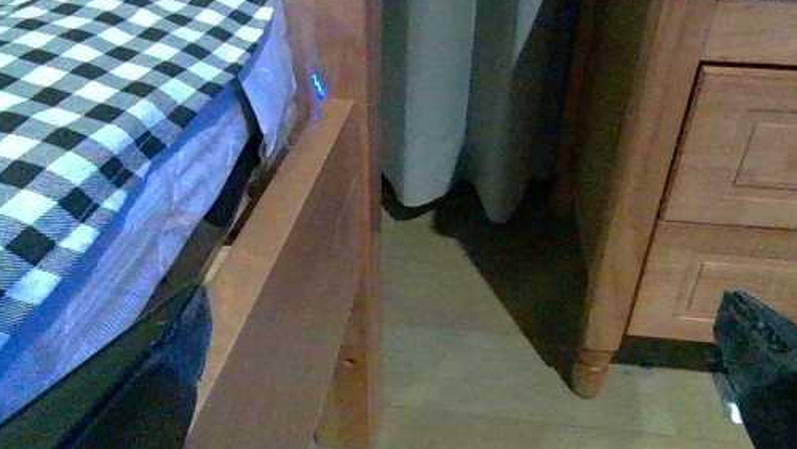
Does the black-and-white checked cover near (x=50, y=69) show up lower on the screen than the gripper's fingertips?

No

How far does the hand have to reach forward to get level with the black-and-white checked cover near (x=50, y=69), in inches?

6.0 in

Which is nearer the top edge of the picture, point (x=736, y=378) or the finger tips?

The finger tips

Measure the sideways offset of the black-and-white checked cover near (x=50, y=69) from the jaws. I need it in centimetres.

Left 14.4 cm

